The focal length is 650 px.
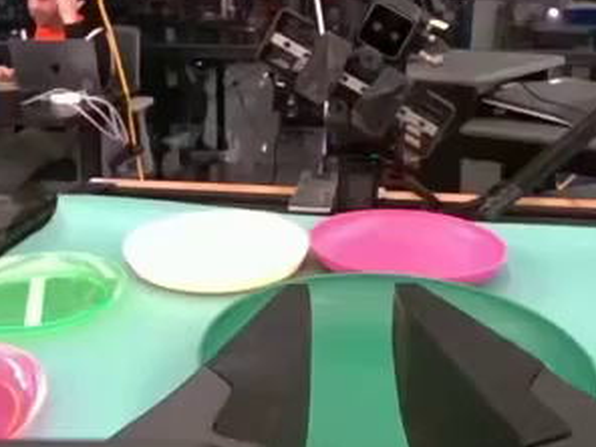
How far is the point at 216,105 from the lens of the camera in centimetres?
363.4

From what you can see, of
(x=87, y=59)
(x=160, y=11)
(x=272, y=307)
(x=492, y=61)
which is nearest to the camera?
(x=272, y=307)

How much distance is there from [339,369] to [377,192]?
361 millimetres

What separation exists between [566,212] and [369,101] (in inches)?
14.24

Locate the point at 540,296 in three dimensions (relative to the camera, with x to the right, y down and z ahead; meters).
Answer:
(0.213, 0.064, 0.577)

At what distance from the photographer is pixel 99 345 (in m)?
0.485

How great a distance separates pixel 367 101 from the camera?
54.3 centimetres

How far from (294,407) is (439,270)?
0.562 m

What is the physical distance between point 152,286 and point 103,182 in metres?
0.323

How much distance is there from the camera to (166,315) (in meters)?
0.532

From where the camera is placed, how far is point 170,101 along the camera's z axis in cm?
360.6

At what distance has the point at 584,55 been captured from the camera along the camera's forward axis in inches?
138.75

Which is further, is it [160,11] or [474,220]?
[160,11]

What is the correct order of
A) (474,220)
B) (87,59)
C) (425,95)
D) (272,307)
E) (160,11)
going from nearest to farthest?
1. (272,307)
2. (425,95)
3. (474,220)
4. (87,59)
5. (160,11)

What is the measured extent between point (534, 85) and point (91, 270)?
3.181 feet

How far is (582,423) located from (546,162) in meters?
0.725

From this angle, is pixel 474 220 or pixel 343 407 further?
pixel 474 220

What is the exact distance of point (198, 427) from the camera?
61 millimetres

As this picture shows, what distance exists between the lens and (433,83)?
1.080 metres

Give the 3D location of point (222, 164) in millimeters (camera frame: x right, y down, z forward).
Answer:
(-423, -334, 3634)

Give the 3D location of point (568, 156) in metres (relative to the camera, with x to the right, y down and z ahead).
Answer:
(0.303, -0.076, 0.730)

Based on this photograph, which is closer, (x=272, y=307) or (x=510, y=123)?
(x=272, y=307)

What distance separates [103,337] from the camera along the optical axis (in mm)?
499
